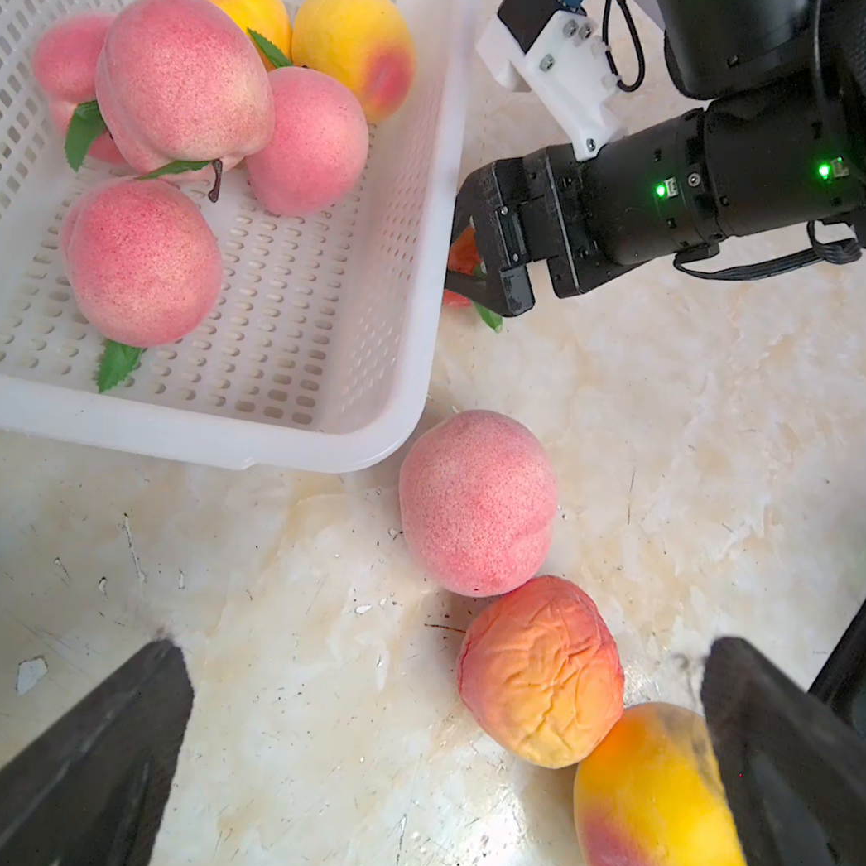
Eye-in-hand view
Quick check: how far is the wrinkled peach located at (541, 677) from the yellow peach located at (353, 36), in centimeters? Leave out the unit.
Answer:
34.1
